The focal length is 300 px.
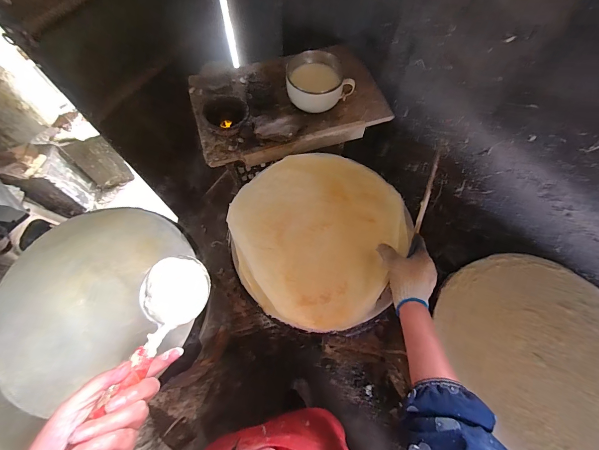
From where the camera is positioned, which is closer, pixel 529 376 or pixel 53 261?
pixel 529 376

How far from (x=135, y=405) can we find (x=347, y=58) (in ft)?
3.08

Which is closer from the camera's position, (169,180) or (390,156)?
(390,156)

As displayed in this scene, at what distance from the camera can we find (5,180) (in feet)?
4.23

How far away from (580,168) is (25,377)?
1128mm

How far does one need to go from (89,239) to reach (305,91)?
610mm

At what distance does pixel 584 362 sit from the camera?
1.744 feet

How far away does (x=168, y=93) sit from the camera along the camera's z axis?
1.16 meters

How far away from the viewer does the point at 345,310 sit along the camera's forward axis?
572mm

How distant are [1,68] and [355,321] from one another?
1.52 m

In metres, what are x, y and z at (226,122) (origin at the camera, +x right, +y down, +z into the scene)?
(-0.193, -0.270, 0.781)

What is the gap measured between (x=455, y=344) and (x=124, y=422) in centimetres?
55.0

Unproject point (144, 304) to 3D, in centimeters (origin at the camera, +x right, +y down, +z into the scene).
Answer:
(-21.7, 11.2, 41.4)

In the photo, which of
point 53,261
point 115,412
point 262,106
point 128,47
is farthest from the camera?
point 128,47

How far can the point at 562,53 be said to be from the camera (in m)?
0.53

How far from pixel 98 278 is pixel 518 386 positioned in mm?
818

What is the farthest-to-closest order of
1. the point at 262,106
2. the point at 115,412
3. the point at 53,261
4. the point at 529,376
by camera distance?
the point at 262,106
the point at 53,261
the point at 529,376
the point at 115,412

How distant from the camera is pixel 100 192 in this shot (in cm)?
176.0

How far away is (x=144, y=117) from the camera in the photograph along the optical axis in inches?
45.34

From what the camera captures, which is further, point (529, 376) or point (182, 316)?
point (529, 376)

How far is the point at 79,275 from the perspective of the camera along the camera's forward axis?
58.3 cm

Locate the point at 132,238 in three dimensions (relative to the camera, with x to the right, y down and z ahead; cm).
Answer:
(-35.6, 2.9, 62.8)

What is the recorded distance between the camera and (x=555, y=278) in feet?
1.99
